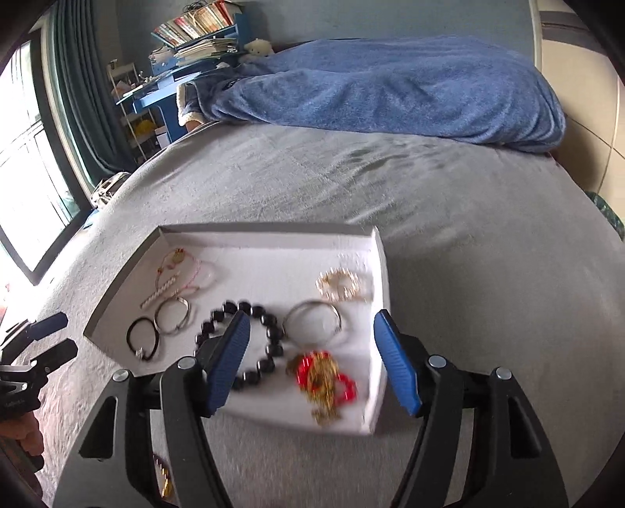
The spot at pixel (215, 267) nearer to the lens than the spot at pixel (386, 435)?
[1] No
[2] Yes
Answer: 1
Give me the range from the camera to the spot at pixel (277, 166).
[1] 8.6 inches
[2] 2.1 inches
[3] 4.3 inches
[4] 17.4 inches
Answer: 4
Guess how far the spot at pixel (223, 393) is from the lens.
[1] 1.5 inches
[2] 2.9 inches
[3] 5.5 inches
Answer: 2
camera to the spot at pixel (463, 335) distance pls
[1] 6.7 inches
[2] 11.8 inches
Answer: 1
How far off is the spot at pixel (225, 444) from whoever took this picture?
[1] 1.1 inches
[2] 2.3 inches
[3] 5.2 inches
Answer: 3
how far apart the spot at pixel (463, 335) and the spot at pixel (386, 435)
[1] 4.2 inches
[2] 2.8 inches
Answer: 1
